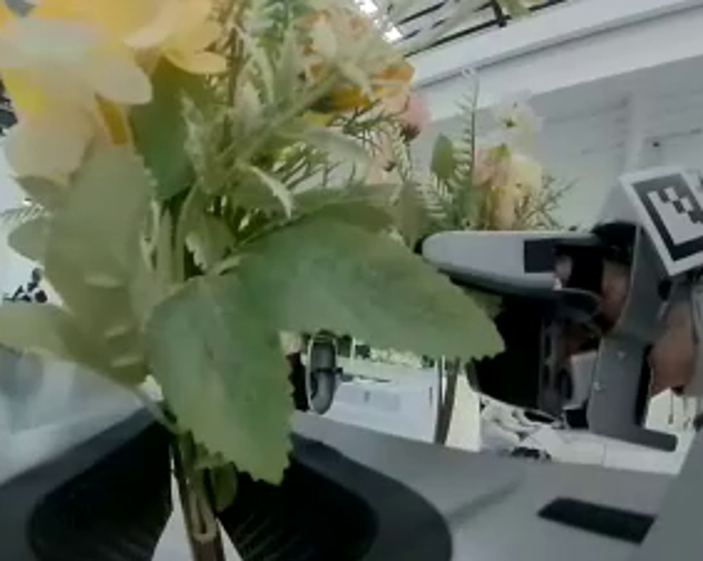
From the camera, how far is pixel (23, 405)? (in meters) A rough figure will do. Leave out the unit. 2.0
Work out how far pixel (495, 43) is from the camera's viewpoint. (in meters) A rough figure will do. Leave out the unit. 2.2
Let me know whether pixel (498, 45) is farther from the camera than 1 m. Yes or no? Yes
